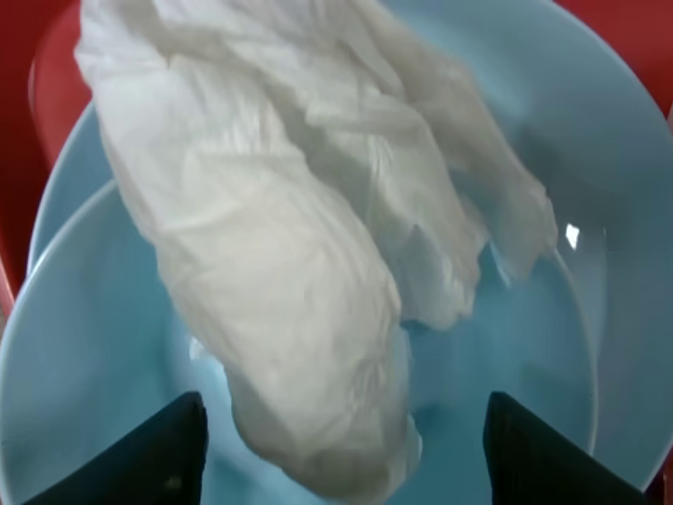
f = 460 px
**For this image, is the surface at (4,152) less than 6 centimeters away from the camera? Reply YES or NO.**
NO.

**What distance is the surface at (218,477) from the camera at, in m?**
Approx. 0.131 meters.

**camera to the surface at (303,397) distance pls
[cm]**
Approx. 7.7 centimeters.

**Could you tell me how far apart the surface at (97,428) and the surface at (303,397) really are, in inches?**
Approx. 2.3 inches.

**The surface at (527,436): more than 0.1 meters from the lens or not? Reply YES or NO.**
NO.

